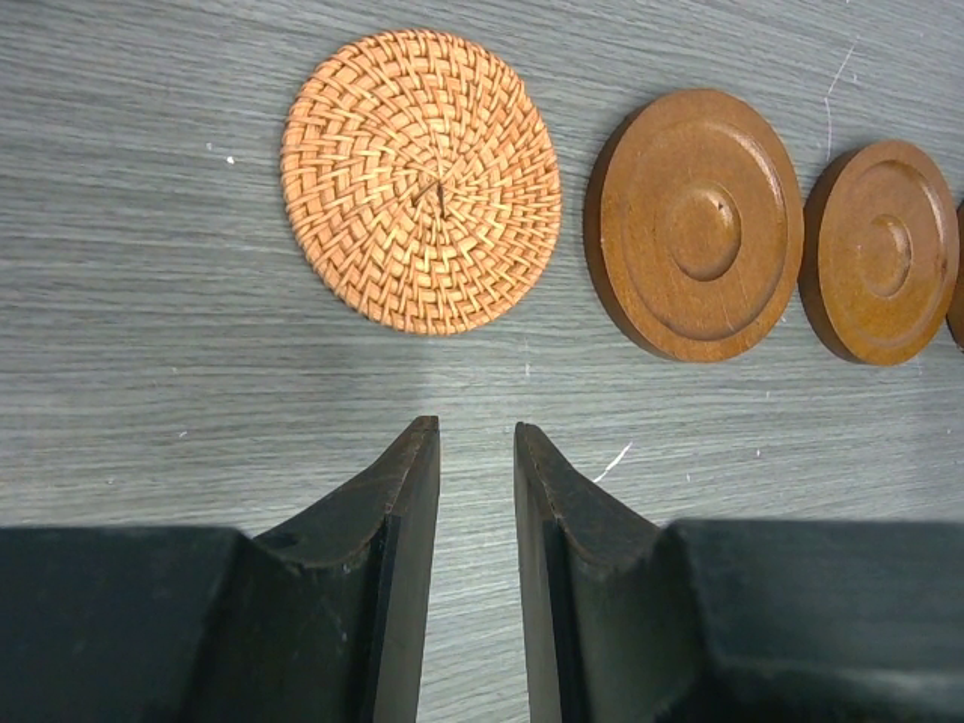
Measured against the claw, the round brown wooden coaster at (878, 274) lies right.
